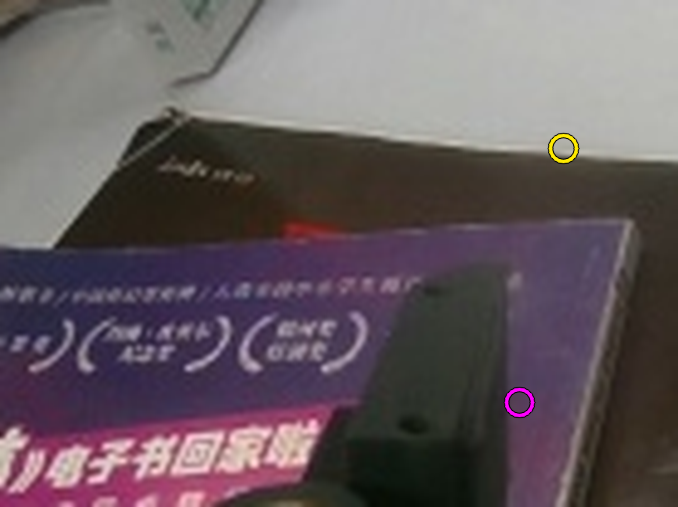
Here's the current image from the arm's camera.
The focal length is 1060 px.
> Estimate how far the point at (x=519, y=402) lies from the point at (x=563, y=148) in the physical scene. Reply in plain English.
A straight line from the point at (x=563, y=148) to the point at (x=519, y=402) would be 0.077 metres long.
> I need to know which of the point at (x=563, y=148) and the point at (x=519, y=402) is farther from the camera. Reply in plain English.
As for the point at (x=563, y=148) and the point at (x=519, y=402), the farther away is the point at (x=563, y=148).
